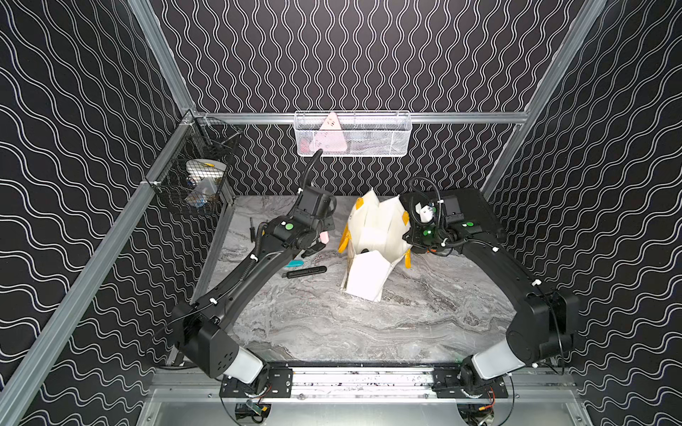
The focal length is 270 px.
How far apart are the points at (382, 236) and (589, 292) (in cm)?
64.2
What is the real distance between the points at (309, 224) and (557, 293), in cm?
46.9
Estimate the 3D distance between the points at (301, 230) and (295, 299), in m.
0.47
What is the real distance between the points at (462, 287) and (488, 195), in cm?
51.2
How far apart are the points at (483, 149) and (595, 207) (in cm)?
47.5
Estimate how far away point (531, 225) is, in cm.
93.6
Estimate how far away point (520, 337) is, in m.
0.47
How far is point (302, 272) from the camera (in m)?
0.98
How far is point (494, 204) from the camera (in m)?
1.19
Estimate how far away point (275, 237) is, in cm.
52.0
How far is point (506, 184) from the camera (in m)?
1.11
